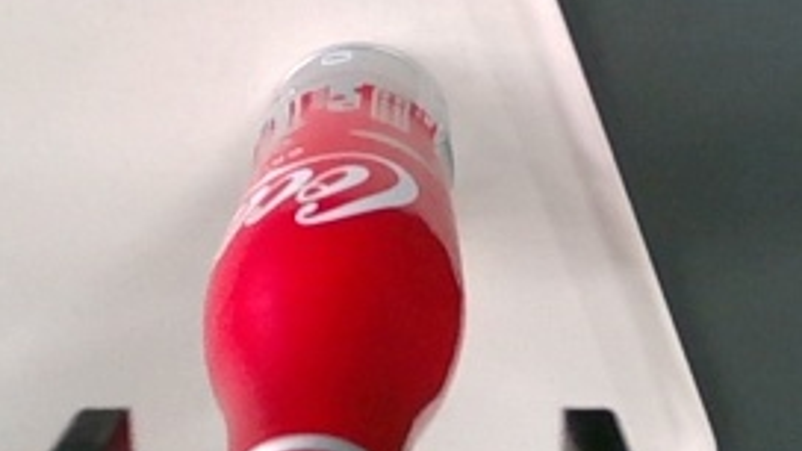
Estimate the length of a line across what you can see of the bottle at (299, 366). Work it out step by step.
True span ≈ 4.1 cm
Opposite edges: (206, 365), (451, 370)
Span in the image = √((451 − 206)² + (370 − 365)²) = 245 px
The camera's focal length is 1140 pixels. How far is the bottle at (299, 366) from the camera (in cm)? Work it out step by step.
Distance from the camera = focal length × true span ÷ span in the image = 1140 × 4.1 ÷ 245 = 19.1 cm
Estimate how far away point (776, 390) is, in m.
0.352
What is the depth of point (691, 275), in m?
0.344
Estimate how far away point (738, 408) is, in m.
0.355
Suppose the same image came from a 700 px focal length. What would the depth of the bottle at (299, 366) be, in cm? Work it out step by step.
Distance from the camera = focal length × true span ÷ span in the image = 700 × 4.1 ÷ 245 = 11.7 cm
